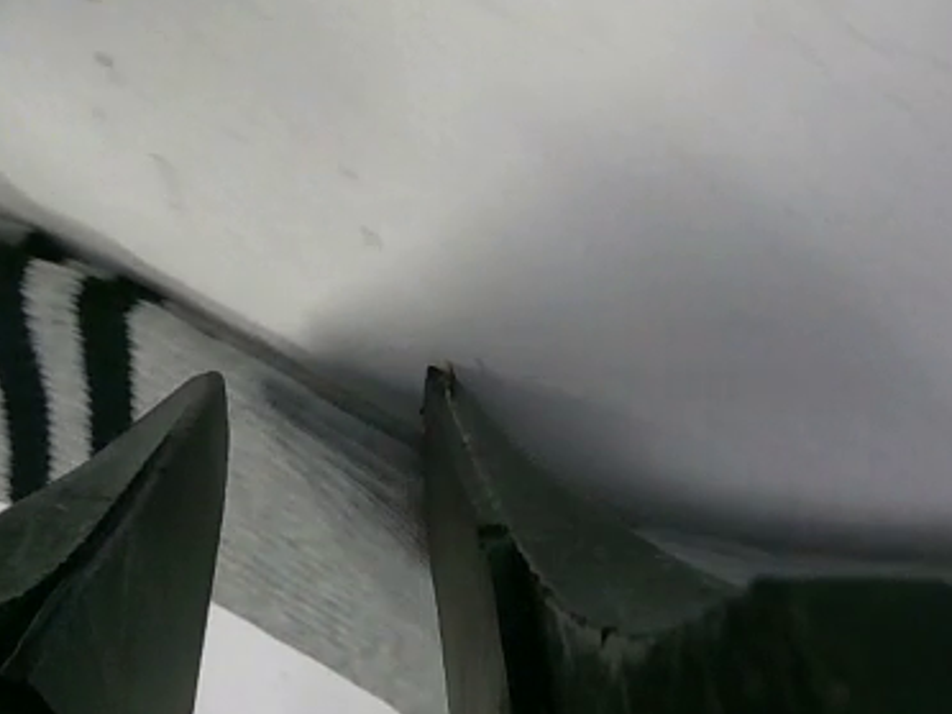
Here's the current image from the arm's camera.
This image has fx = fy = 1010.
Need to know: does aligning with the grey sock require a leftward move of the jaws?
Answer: yes
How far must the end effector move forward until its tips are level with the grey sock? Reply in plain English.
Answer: The forward distance from the fingertips along the approach axis to the grey sock is 0.025 meters.
